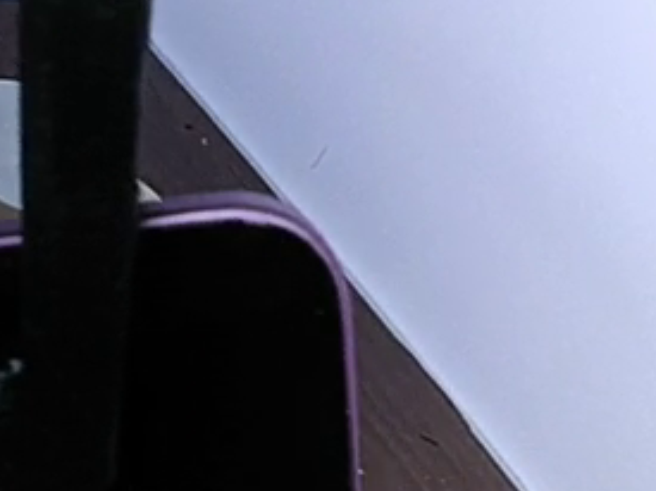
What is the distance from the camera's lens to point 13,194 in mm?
379

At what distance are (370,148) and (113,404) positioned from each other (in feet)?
1.931

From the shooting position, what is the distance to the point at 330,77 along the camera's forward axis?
26.22 inches

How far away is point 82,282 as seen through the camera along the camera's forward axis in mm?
69

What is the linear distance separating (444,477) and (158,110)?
1.219ft

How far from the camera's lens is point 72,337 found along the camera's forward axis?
7.1cm

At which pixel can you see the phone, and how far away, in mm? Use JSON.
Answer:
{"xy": [239, 411], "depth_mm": 86}

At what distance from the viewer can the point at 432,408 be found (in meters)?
0.590

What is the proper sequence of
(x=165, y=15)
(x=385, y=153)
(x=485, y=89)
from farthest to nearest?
(x=165, y=15)
(x=385, y=153)
(x=485, y=89)

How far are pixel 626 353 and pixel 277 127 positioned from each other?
34.6cm

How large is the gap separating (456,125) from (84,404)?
56.1 cm

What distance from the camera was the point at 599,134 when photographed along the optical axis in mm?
554

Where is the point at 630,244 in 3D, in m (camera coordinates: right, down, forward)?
(0.217, 0.000, 0.552)

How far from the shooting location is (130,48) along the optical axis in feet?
0.194

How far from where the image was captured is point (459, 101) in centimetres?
60.8

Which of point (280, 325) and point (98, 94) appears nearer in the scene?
point (98, 94)

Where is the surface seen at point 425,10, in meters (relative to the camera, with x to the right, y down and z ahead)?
(0.080, -0.181, 0.613)

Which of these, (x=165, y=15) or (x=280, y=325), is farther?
(x=165, y=15)
